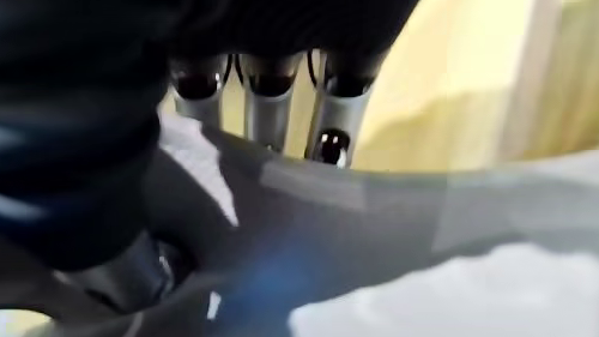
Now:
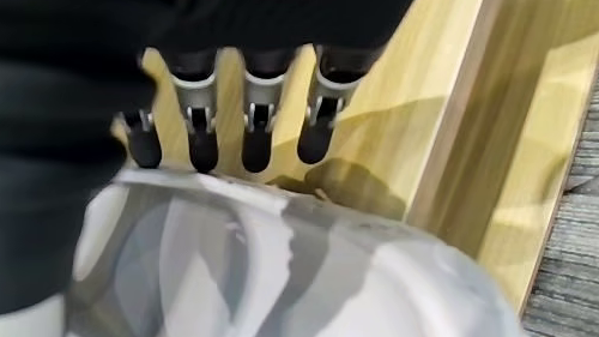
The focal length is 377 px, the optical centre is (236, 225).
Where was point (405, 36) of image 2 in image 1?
[393, 164]
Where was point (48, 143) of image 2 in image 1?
on the gripper
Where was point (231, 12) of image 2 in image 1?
on the gripper
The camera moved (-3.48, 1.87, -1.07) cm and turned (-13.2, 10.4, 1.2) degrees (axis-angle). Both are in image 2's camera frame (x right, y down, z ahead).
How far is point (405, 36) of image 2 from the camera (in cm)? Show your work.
In image 1: (393, 164)
Lens distortion: small
Without the rotation = (393, 164) rotated by (13.2, -10.4, -1.2) degrees = (323, 73)
Shift in x = 323 - 405 = -82 px
Pixels from centre = 323 - 236 = 87 px
Depth = (focal length × move right - pixels from centre × move ahead) / shift = (377 × (-3.48) - 87 × (-1.07)) / (-82) = (-1311.96 - (-93.09)) / (-82) = -1218.87 / (-82) = 14.9 cm
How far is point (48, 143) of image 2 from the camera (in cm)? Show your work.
In image 1: it moves with the camera, so can't triangulate
Depth by eye ≈ 5.1 cm
